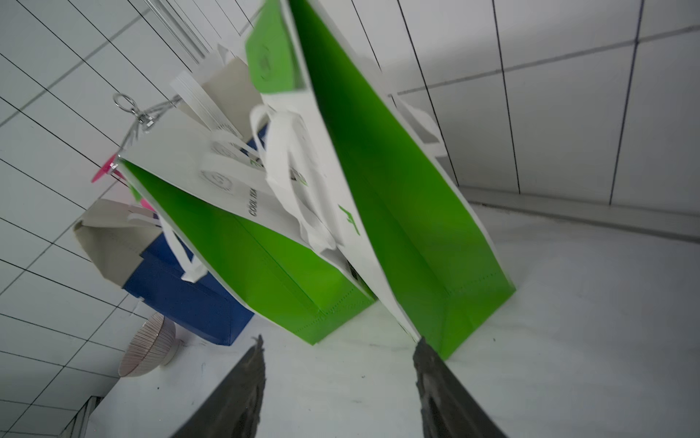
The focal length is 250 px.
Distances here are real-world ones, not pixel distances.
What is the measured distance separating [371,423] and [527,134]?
30.3cm

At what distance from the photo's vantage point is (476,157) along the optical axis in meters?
0.296

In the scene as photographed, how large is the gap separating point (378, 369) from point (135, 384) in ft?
1.874

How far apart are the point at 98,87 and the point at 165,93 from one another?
0.116 metres

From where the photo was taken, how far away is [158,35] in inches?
21.62

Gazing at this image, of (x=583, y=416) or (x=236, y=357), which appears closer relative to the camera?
(x=583, y=416)

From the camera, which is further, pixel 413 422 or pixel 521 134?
pixel 521 134

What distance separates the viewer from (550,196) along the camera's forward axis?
0.270 metres

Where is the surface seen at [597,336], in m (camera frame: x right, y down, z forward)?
(0.198, 0.084, 0.187)

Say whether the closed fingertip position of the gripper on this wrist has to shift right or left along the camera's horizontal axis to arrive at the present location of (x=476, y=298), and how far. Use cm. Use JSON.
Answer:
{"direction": "right", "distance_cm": 11.8}

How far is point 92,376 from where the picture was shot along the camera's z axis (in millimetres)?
586

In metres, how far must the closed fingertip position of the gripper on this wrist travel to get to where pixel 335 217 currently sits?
0.069

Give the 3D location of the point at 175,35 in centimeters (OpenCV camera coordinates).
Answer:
(-37.2, -38.8, 55.2)

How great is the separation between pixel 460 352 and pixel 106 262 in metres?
0.412

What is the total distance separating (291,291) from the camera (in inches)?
10.11

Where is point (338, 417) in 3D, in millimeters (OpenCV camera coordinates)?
(-1, 194, 256)

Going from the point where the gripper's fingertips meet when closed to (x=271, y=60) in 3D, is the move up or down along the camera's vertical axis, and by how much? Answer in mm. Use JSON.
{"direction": "up", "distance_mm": 113}

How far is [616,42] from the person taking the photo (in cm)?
15.9

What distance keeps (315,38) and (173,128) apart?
0.170 m

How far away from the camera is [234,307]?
0.405m

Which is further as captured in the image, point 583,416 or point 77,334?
point 77,334

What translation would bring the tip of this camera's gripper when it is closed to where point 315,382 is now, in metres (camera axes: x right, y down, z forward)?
(-0.030, 0.132, 0.197)

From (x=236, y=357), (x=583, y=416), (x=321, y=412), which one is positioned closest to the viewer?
(x=583, y=416)

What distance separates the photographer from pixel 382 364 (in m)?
0.263

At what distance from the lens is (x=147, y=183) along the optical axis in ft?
0.556

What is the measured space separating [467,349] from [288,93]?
249mm

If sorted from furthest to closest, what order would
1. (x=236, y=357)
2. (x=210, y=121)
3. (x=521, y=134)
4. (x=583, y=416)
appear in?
(x=236, y=357) > (x=210, y=121) > (x=521, y=134) > (x=583, y=416)
